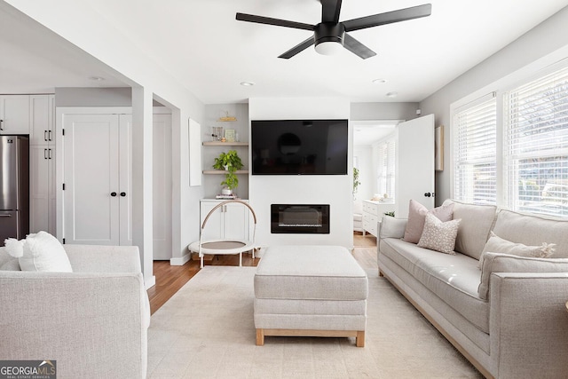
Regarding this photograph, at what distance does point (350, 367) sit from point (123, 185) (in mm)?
3618

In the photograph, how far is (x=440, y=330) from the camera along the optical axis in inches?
85.9

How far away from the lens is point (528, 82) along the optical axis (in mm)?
2768

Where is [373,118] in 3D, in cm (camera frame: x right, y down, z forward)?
(146, -116, 513)

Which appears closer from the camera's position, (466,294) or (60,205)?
(466,294)

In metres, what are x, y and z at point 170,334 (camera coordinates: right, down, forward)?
(-0.82, 1.05, 2.28)

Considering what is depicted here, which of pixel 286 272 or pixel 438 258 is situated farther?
pixel 438 258

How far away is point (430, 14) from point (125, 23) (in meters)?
2.38

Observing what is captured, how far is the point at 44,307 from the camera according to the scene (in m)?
1.43

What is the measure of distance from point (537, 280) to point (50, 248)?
2496 mm

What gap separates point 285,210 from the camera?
4934mm

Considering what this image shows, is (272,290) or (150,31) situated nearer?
(272,290)

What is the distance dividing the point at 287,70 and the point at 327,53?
4.53 ft

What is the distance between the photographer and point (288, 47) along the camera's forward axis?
3041 mm

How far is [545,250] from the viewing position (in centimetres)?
184

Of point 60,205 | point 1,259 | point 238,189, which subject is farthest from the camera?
point 238,189

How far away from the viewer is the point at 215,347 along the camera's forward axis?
2.09 m

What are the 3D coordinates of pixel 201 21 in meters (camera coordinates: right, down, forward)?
(-0.67, -1.36, 2.54)

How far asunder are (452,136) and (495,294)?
3.03 m

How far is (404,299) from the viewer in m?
2.97

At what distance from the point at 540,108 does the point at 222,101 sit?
4.10 m

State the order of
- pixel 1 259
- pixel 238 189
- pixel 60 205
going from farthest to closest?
pixel 238 189, pixel 60 205, pixel 1 259

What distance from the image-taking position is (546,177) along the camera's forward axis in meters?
2.63
